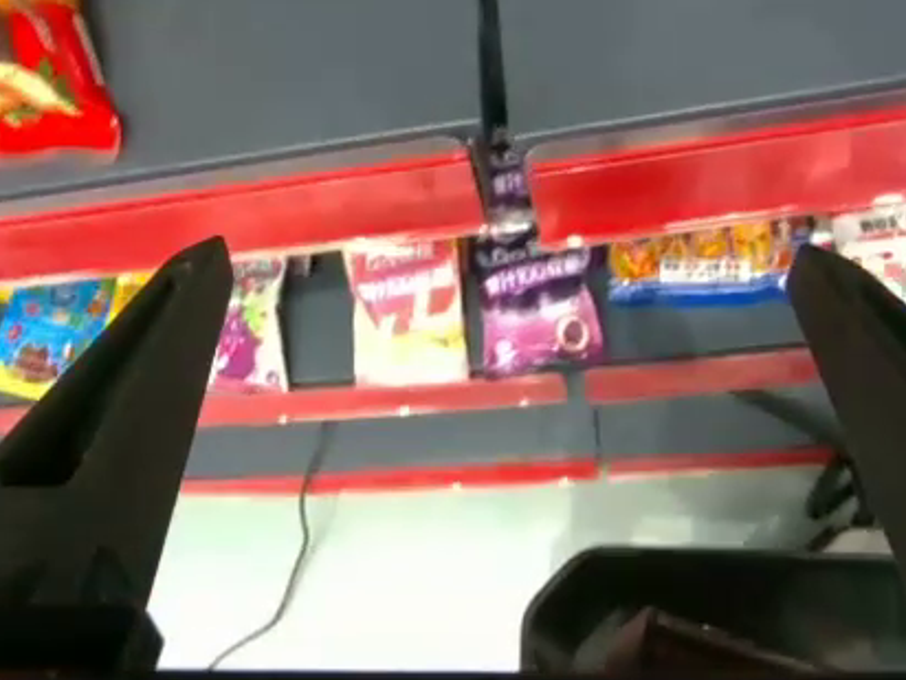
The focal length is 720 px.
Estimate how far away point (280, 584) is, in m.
1.12
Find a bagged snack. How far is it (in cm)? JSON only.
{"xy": [405, 276], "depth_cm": 68.5}
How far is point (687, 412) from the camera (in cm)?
100.2
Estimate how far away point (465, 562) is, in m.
1.06
